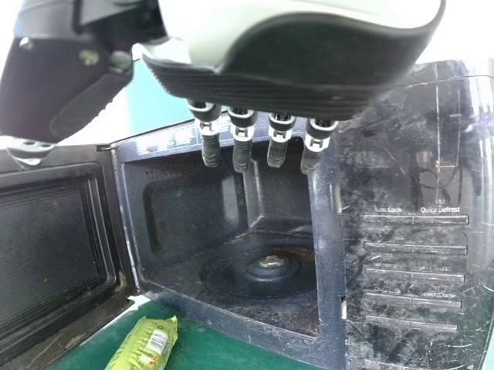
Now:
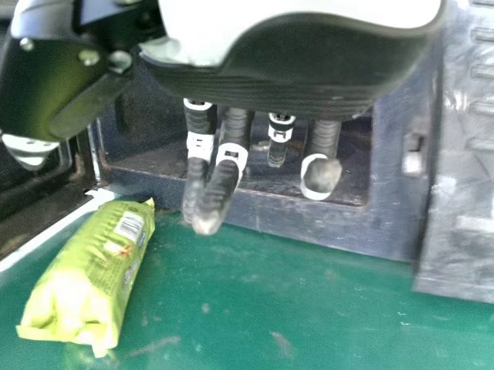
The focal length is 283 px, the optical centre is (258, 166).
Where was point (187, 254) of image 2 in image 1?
[200, 358]
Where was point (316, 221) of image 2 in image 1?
[287, 343]
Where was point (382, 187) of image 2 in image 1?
[327, 327]
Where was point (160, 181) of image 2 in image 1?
[183, 299]
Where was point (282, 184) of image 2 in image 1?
[268, 311]
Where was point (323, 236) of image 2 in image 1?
[293, 353]
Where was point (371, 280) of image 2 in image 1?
out of view
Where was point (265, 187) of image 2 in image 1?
[254, 314]
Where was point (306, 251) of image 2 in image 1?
[283, 361]
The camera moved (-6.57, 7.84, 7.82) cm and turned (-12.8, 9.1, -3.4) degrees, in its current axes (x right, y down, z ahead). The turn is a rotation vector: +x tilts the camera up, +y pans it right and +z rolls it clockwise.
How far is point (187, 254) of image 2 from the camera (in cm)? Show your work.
Match in image 1: (200, 358)
Lens distortion: too large to triangulate
Depth by eye: about 22.3 cm
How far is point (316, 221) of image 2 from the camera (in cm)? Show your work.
Match in image 1: (287, 343)
Lens distortion: too large to triangulate
Depth by eye: about 20.7 cm
